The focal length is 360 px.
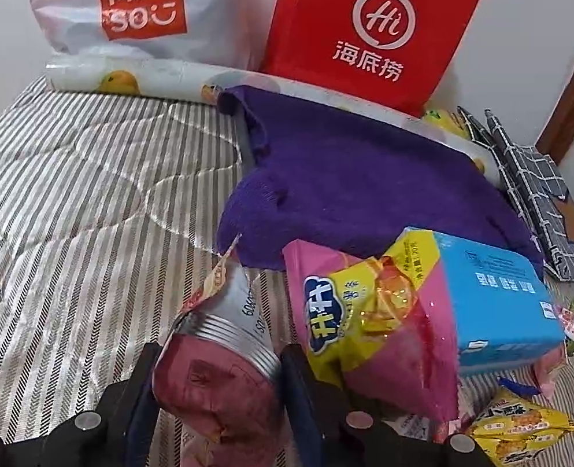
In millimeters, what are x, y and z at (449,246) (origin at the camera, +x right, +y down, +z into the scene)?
(107, 6, 215)

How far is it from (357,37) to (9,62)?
0.534 m

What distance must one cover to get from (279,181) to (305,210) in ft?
0.110

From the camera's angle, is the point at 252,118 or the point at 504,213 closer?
the point at 252,118

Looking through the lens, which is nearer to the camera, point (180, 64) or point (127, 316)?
point (127, 316)

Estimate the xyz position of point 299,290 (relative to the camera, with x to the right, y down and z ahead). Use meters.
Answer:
(0.007, 0.031, 0.193)

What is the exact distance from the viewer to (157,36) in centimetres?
31.7

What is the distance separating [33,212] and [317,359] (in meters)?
0.202

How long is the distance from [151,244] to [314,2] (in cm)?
33.9

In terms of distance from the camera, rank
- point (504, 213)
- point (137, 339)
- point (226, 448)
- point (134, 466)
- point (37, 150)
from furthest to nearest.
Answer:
1. point (504, 213)
2. point (37, 150)
3. point (137, 339)
4. point (226, 448)
5. point (134, 466)

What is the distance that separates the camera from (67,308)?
0.160 metres

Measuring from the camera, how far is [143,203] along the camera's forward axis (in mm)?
237

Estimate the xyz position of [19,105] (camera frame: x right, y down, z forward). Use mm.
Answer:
(-270, -144, 277)

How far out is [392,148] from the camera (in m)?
0.417

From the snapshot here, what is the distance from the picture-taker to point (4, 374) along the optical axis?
0.393ft

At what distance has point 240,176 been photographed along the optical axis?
0.295m

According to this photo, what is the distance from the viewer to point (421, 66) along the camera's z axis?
0.422m

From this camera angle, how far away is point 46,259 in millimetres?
175

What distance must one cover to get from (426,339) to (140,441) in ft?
0.463

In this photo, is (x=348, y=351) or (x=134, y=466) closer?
(x=134, y=466)

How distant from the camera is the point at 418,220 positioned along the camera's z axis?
0.336 metres

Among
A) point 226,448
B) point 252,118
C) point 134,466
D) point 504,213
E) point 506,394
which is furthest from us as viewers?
point 504,213

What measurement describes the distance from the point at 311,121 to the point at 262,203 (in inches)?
7.73
